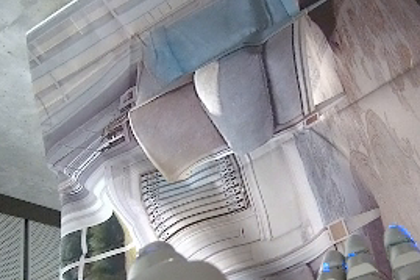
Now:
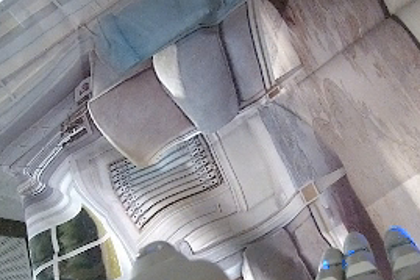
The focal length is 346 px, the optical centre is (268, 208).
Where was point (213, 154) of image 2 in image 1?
[242, 176]
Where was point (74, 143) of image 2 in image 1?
[112, 149]
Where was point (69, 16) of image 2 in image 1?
[124, 26]
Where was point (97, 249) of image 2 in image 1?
[122, 256]
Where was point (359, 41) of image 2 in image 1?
[410, 73]
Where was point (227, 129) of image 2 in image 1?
[259, 151]
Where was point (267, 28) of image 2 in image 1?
[311, 52]
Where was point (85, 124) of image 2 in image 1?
[124, 132]
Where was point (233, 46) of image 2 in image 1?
[274, 67]
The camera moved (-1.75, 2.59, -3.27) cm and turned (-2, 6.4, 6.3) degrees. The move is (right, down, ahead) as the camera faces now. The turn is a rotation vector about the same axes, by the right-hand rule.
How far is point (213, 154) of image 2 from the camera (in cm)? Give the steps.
Same point in image 1: (242, 176)
Lens distortion: small, but non-square pixels can throw off triangulation
Estimated depth ≈ 61.0 cm
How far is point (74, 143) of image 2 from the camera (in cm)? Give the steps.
Same point in image 1: (112, 149)
Lens distortion: small, but non-square pixels can throw off triangulation
Estimated depth ≈ 69.0 cm
